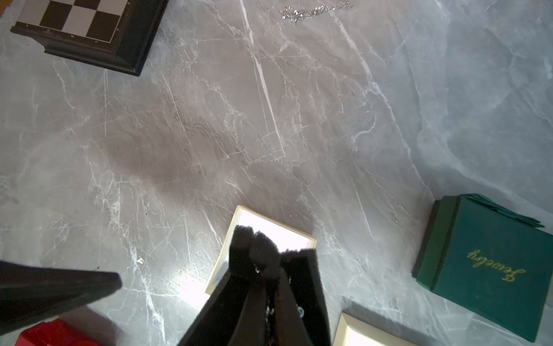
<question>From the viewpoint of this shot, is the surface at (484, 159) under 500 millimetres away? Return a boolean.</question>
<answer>true</answer>
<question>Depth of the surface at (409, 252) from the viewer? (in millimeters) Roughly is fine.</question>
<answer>Looks like 206 millimetres.</answer>
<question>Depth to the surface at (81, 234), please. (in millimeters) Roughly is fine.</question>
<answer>Maybe 238 millimetres.</answer>
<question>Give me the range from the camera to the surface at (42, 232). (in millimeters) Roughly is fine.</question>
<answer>242 millimetres.</answer>
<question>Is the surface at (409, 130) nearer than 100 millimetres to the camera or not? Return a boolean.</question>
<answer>false</answer>
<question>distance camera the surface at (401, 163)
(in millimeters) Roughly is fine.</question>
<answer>That's 221 millimetres.</answer>
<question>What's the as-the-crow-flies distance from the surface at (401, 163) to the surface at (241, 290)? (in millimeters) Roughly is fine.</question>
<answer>Best guess: 218 millimetres.</answer>
